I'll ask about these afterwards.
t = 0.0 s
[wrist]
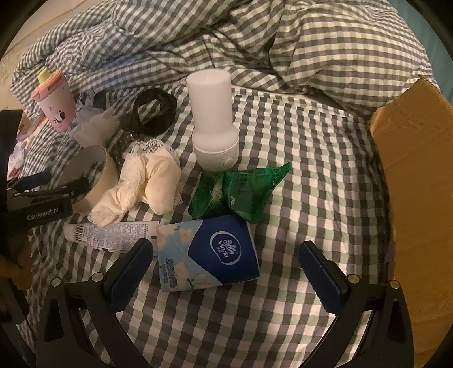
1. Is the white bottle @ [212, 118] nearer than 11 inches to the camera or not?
yes
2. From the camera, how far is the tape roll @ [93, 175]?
7.0 inches
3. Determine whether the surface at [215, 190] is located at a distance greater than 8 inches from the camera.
no
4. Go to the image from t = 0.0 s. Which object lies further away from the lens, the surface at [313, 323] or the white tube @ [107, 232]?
the white tube @ [107, 232]
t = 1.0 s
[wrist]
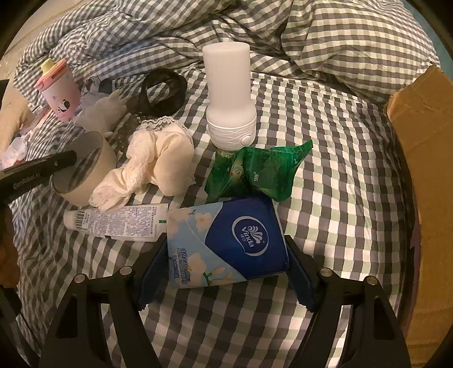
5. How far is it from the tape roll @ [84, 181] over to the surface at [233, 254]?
5.6 inches
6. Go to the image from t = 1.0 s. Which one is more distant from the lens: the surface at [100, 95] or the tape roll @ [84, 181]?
the surface at [100, 95]
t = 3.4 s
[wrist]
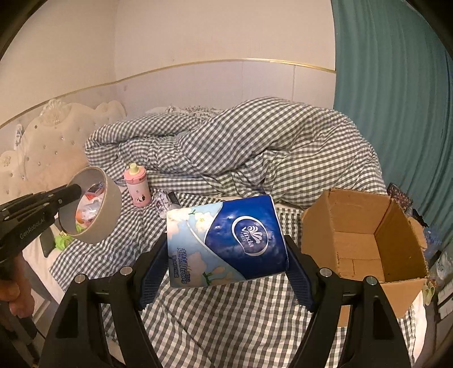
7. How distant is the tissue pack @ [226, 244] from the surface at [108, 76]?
81.2 inches
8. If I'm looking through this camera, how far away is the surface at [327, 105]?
41.6 inches
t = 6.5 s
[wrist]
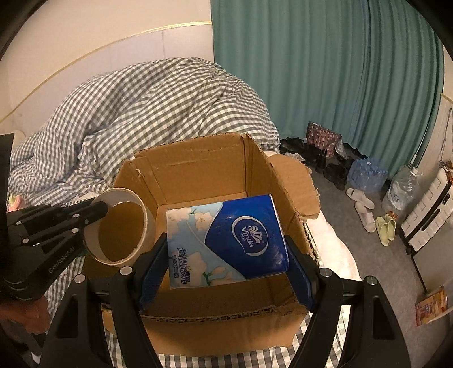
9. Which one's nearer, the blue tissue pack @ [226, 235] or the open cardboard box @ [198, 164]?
the blue tissue pack
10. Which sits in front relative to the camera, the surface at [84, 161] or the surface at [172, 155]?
the surface at [172, 155]
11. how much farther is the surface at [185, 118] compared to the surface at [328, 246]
5.2 inches
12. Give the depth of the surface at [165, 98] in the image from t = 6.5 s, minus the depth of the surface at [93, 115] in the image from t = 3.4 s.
-29.6 inches
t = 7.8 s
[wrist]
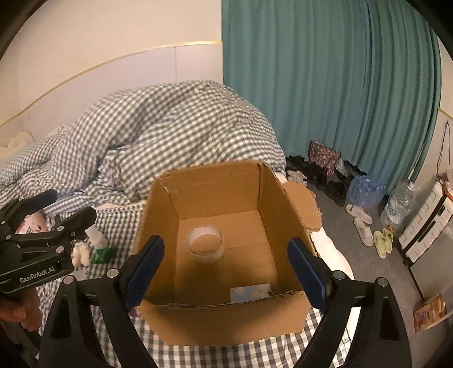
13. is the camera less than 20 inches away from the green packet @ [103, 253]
yes
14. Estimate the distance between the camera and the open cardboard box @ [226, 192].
16.0 inches
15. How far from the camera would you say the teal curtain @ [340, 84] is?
48.2 inches
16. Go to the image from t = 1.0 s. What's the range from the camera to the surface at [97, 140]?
6.3 inches
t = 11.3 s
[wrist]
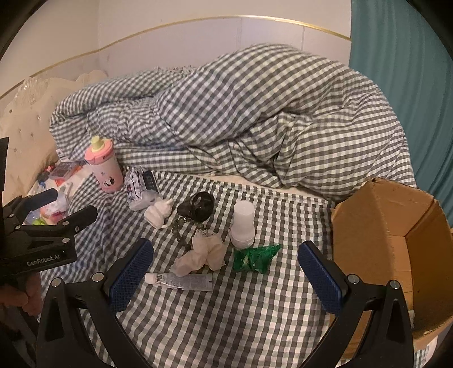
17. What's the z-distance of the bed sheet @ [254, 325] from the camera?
8.1 inches
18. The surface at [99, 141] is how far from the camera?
13.5 inches
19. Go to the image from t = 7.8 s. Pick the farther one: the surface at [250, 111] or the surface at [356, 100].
the surface at [356, 100]
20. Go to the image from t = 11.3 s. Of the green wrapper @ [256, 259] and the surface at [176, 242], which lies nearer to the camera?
the green wrapper @ [256, 259]
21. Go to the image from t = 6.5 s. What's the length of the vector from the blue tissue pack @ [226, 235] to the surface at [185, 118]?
14.8 inches
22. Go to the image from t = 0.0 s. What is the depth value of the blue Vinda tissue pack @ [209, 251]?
4.6 inches
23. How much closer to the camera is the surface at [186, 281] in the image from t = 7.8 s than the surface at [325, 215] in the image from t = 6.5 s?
29.3 inches
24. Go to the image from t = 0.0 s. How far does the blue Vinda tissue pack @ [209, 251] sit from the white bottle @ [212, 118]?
3.8 inches
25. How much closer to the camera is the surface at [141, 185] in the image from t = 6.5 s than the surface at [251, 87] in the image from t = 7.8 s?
34.8 inches
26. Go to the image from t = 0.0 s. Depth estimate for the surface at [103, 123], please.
7.0 inches
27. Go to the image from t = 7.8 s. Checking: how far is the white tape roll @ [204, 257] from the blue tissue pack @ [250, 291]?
4.5 inches
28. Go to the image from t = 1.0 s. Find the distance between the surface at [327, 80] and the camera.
8.0 inches
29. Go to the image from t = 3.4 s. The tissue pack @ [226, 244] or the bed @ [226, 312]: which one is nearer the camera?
the tissue pack
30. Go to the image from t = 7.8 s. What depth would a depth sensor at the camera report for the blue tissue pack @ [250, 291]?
10.5 inches
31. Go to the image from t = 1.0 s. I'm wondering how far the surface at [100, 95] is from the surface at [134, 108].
3.5 inches
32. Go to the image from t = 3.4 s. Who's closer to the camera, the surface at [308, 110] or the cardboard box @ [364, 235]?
the cardboard box @ [364, 235]
